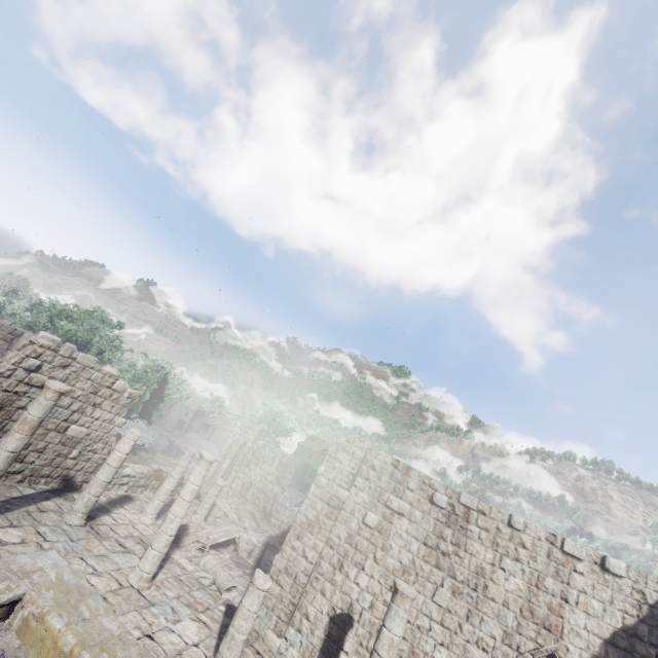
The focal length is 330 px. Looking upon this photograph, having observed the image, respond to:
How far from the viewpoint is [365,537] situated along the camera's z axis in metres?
11.2

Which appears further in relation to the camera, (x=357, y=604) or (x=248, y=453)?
(x=248, y=453)

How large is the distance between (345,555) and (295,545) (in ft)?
5.75

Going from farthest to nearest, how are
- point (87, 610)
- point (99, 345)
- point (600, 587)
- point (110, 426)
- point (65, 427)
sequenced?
point (99, 345) → point (110, 426) → point (65, 427) → point (600, 587) → point (87, 610)

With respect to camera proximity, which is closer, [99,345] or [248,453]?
[248,453]

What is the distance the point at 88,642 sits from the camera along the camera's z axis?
6.67 m

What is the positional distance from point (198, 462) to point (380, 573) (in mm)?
6900

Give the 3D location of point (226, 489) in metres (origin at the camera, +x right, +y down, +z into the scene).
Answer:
(-6.98, 10.98, 22.45)

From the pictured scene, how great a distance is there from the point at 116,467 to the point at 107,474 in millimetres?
329

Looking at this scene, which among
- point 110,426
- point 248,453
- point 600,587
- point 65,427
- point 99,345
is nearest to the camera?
point 600,587

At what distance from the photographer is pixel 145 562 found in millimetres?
9805

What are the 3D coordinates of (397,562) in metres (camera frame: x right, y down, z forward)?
(2.21, 7.56, 10.63)

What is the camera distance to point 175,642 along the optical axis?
27.6ft

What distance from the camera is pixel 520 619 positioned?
9.32 m

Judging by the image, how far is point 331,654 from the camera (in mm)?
10000

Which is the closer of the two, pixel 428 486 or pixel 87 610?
pixel 87 610

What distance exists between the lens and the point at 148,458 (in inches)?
1244

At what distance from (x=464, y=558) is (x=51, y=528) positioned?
12.9 m

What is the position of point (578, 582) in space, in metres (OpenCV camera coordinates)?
(7.10, 7.22, 9.38)

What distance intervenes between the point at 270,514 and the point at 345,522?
39.5 feet

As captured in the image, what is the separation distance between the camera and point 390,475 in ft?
39.0

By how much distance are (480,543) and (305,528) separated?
224 inches

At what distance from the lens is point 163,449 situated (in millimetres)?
61844
